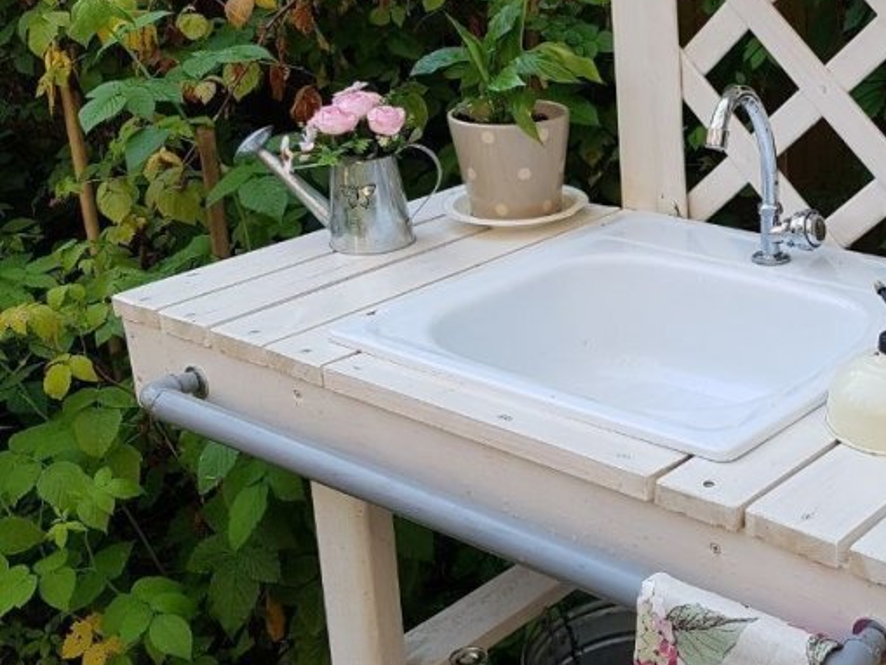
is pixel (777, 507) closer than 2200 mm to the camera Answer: yes
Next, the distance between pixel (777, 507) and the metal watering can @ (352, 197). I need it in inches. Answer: 33.0 in
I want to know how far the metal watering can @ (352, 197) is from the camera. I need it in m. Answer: 2.391 m
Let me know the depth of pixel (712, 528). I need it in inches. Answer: 71.8 in
